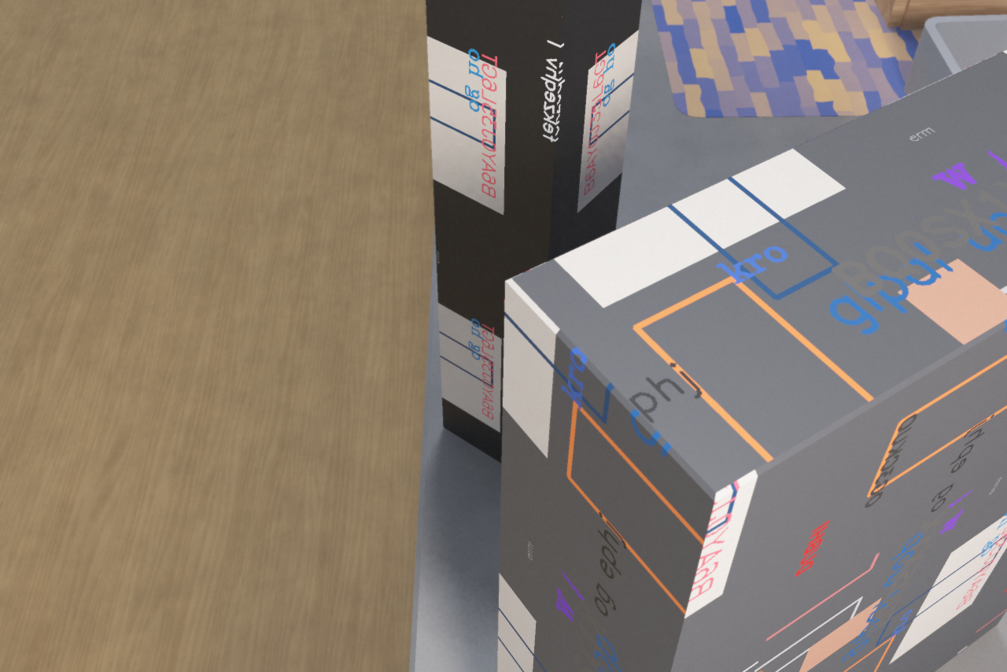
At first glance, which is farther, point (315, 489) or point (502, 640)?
point (315, 489)

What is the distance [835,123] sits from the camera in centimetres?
58.4

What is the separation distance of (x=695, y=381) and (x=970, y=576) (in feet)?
0.56

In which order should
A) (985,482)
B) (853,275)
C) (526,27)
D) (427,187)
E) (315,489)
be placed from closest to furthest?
(853,275), (985,482), (526,27), (315,489), (427,187)

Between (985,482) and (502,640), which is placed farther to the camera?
(502,640)

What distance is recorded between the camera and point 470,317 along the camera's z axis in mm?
388

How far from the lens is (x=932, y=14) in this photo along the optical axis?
63.6 centimetres

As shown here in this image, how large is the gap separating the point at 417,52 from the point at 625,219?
6.043 ft

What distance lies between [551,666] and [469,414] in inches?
6.43

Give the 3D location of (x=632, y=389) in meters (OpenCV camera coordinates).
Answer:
(0.021, 0.009, 0.188)

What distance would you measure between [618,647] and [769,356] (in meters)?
0.07

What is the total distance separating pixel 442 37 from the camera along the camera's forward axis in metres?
0.31

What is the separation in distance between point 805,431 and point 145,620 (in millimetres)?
1385

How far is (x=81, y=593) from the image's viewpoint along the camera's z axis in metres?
1.45

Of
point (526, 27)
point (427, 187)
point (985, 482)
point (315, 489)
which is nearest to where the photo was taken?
point (985, 482)

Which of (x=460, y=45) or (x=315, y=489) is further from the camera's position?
(x=315, y=489)

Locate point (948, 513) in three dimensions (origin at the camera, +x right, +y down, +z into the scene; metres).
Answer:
(0.100, 0.040, 0.258)

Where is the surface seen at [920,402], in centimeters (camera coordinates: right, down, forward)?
(7.2, 1.2, 19.9)

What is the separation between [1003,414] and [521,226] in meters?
0.15

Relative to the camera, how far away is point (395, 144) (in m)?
2.08

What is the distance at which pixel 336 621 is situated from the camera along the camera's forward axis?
1433 mm

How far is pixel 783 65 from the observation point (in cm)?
61.8

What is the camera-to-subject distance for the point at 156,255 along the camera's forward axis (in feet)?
6.16
